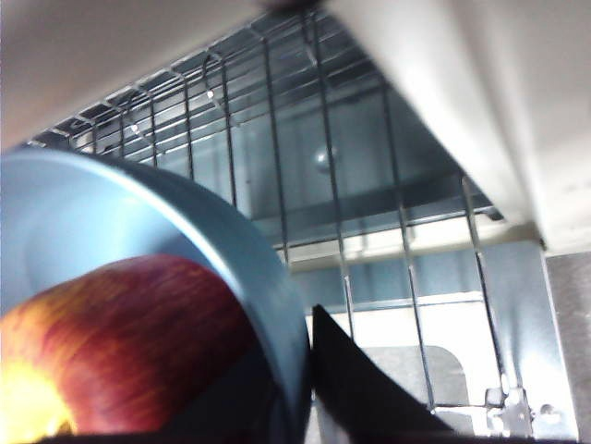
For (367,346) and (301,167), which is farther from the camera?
(301,167)

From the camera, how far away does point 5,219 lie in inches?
4.49

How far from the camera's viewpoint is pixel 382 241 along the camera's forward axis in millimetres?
216

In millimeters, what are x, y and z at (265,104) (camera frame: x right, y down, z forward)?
(-24, -75, 269)

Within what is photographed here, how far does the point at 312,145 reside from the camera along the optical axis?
24.6 centimetres

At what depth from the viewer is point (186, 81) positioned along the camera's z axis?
0.31 metres

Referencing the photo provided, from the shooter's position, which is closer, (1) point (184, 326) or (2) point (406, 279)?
(1) point (184, 326)

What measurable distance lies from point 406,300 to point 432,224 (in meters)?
0.04

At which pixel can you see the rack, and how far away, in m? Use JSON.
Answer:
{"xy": [369, 203], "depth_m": 0.223}

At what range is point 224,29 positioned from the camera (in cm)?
9.7

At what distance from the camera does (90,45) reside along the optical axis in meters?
0.10

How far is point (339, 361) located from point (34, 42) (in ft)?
0.33

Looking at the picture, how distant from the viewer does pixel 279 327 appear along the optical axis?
8.2 cm

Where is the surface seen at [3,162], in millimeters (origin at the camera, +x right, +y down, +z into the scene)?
(-66, -13, 92)

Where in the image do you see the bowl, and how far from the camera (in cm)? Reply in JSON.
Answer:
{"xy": [138, 213], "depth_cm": 12.6}

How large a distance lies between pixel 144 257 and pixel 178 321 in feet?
0.09

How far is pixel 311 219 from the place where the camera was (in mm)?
240

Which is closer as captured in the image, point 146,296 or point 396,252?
point 146,296

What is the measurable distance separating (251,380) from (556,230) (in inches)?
4.31
